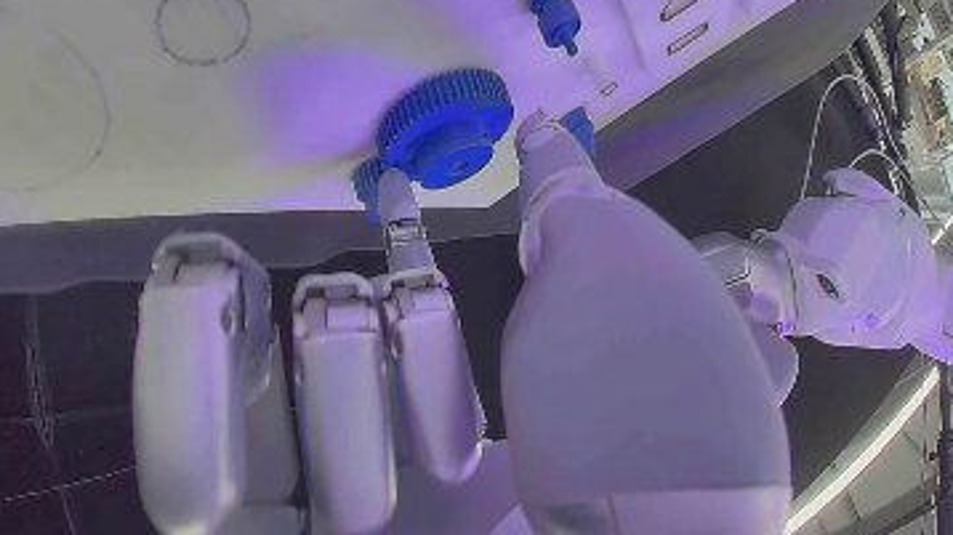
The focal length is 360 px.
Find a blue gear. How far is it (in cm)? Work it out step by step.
Pixel: (440, 131)
Endpoints: (406, 168), (496, 78)
Size in the image = sqrt((496 - 406)^2 + (168 - 78)^2) = 127 px
True size ≈ 4.8 cm
Depth = focal length * true size / size in the image = 360 * 4.8 / 127 = 13.6 cm
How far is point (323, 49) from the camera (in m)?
0.093
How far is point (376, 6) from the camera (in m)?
0.090
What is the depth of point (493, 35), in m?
0.124
